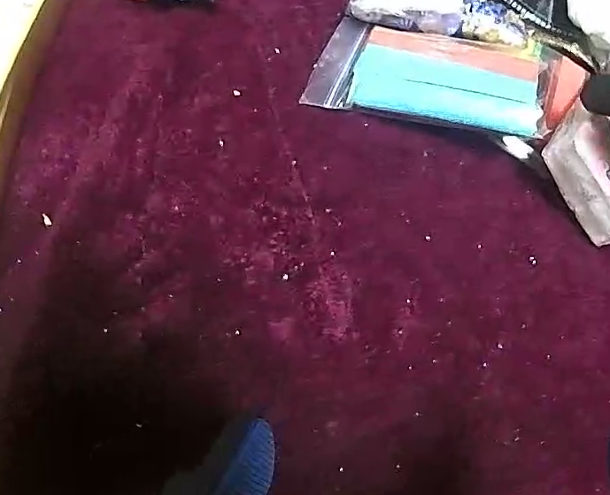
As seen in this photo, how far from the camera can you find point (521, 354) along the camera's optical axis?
18.4 centimetres

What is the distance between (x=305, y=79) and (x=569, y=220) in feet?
0.45

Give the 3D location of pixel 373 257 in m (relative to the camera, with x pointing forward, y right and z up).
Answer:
(0.193, 0.024, -0.004)

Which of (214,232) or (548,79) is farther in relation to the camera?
(548,79)

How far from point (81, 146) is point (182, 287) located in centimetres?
6.9

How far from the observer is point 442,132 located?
239mm

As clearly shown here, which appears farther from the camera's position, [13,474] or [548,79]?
[548,79]

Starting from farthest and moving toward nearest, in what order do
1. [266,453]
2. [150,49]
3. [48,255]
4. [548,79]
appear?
[548,79] > [150,49] > [48,255] > [266,453]

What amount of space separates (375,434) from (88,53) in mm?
191

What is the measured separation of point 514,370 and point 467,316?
0.03 metres

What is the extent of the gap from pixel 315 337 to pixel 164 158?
0.09 meters

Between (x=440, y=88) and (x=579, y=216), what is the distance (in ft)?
0.28

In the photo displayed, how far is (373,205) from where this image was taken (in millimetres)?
206

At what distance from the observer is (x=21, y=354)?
0.475 ft

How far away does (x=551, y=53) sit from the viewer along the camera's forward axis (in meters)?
0.28

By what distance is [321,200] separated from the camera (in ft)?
0.66

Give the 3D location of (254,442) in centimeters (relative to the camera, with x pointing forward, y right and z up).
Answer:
(10.3, -1.1, -3.8)

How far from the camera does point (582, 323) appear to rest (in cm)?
19.8

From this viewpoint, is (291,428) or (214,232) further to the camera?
(214,232)

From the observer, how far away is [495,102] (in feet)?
0.74

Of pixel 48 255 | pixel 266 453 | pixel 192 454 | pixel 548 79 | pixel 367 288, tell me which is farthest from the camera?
pixel 548 79

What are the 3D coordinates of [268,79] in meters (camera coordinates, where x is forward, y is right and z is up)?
(0.229, -0.018, 0.072)

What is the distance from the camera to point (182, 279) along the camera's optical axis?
17.1 cm
